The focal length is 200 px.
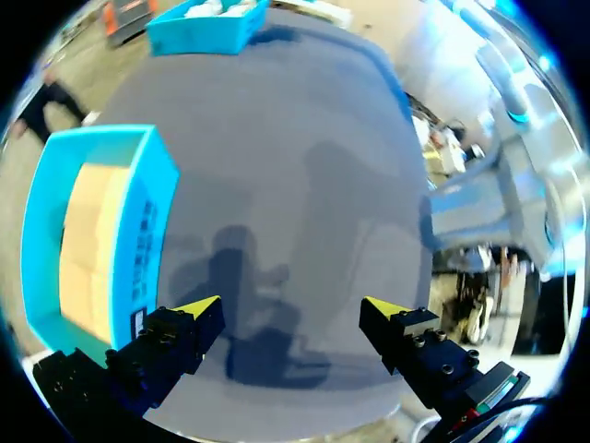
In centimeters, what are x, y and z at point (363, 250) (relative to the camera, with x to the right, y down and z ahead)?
(14.4, 5.0, 37.9)

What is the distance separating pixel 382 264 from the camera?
0.387 m

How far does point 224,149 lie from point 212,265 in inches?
8.36

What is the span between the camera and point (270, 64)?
0.407 metres

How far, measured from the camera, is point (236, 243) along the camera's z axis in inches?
12.29

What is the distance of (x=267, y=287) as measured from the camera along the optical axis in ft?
1.032

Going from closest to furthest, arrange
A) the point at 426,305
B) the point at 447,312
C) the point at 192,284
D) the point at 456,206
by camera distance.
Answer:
the point at 192,284 < the point at 426,305 < the point at 456,206 < the point at 447,312

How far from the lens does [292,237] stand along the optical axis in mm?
341

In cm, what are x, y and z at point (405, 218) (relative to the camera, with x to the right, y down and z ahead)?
(28.0, -1.9, 43.1)

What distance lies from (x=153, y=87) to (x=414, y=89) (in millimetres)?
2740

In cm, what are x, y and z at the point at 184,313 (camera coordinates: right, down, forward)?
(-5.4, 4.3, 7.9)

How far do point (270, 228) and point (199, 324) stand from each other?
0.846 ft

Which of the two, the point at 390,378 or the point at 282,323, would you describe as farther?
the point at 390,378

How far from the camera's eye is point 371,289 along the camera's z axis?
1.213ft

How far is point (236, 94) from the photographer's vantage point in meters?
0.359

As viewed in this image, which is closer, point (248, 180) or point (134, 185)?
point (134, 185)

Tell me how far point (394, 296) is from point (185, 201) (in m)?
0.472

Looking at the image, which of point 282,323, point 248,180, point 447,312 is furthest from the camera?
point 447,312

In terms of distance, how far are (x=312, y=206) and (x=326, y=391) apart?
1.319 ft

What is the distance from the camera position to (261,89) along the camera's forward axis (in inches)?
14.96

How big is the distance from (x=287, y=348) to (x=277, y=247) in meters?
0.187

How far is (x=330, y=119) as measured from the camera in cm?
41.8
